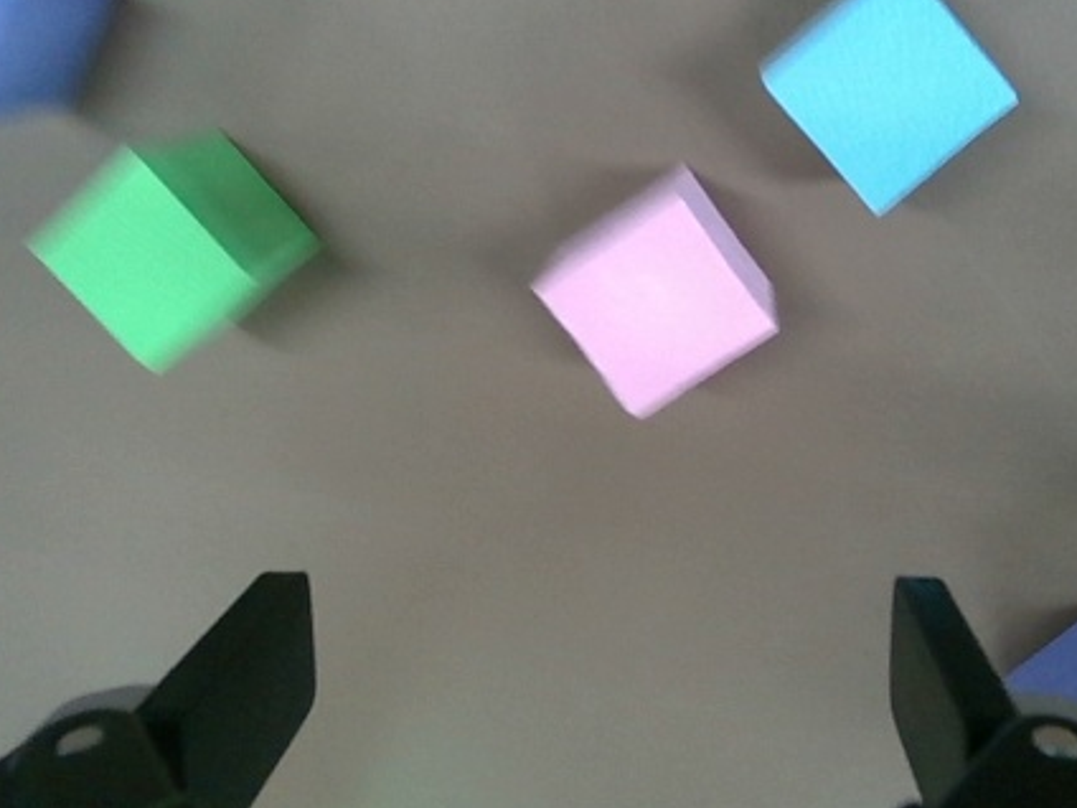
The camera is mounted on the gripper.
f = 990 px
Operator: Can you tell how far the green cube is from the camera? (Unit: cm) A rough figure will do. Answer in a sentence.
Robot: That's 36cm.
Operator: In this image, is the blue block at (885, 82) narrower than 7cm? Answer yes or no.
Robot: Yes.
Operator: Kindly provide the distance between the green cube at (179, 237) and the blue block at (885, 82). (Unit: cm) A rough figure will do. Answer in a sentence.
Robot: I get 26cm.
